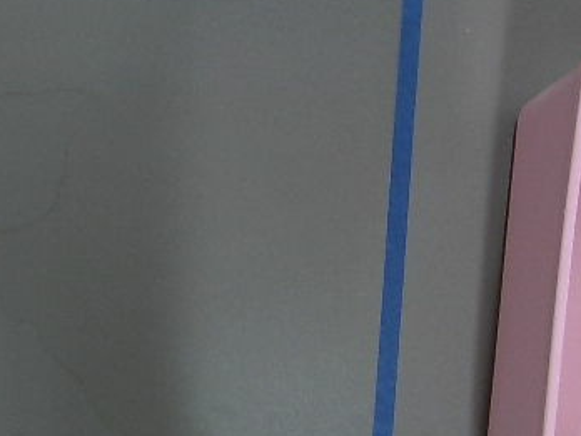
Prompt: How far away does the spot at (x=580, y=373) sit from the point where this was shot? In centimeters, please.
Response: 38.8 centimeters.

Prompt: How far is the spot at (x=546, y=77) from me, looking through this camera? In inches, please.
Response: 15.1 inches.

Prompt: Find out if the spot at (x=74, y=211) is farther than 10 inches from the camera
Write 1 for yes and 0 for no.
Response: 1

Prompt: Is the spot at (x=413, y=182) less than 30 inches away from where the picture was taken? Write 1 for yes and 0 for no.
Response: 1

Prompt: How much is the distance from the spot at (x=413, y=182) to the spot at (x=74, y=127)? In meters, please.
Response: 0.169 meters.

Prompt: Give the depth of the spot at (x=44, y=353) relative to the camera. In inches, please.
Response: 14.9 inches.

